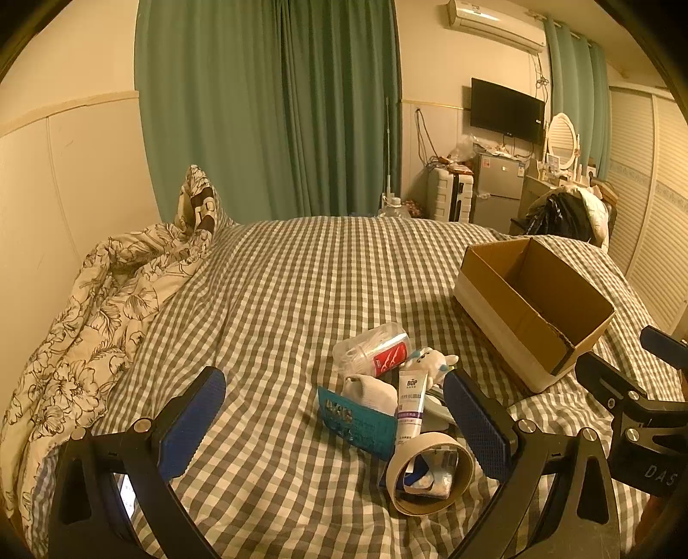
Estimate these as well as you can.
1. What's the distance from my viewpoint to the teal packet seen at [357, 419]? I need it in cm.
Approximately 24.2 cm.
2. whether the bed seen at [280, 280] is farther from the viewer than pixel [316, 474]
yes
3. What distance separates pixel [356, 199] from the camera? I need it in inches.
85.5 in or so.
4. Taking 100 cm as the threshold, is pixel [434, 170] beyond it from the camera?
yes
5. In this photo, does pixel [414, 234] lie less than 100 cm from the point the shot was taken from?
yes
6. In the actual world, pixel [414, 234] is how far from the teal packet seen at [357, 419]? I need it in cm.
~45.5 cm
